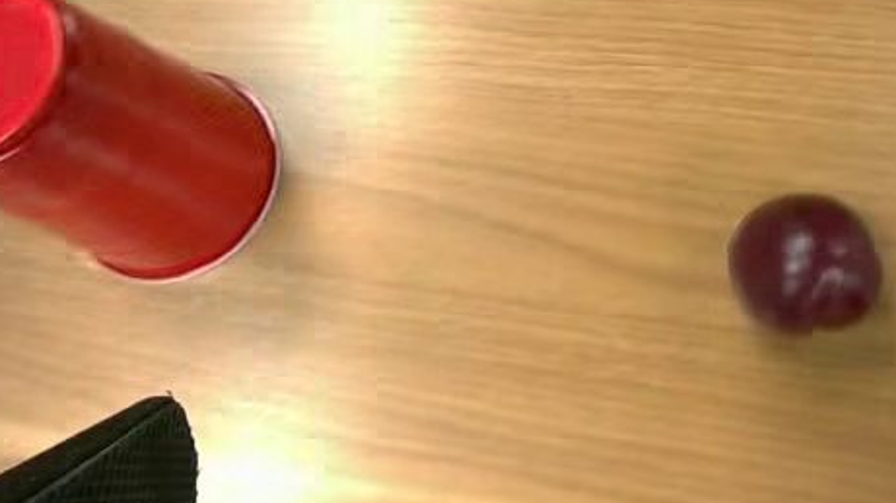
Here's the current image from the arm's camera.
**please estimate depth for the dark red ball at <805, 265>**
The dark red ball at <805, 265> sits about 259 mm away.

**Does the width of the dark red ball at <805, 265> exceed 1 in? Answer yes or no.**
Yes.

